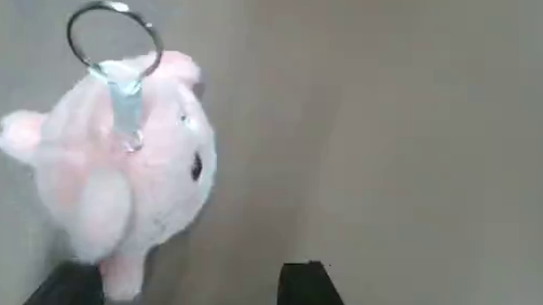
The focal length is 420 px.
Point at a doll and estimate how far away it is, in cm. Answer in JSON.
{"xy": [125, 163], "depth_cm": 14.2}
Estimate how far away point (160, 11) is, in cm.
22.8
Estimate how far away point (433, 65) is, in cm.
25.7
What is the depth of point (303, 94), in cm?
23.8
